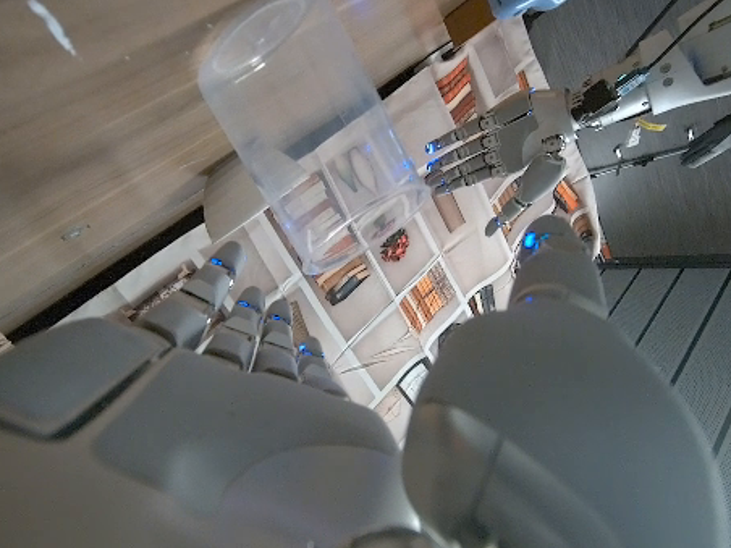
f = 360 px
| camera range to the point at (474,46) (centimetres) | 100.8 |
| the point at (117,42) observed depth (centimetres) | 10.4 |
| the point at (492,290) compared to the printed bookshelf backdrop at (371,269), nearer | printed bookshelf backdrop at (371,269) |
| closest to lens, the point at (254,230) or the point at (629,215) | point at (254,230) |
